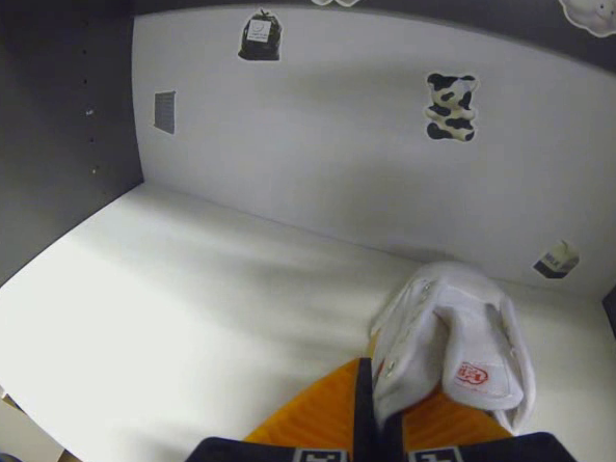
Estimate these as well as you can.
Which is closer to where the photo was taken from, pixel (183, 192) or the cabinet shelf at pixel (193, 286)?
The cabinet shelf at pixel (193, 286).

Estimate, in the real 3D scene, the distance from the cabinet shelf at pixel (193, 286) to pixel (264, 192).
10.6 cm.

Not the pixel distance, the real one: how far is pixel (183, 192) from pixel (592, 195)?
36.1 cm.

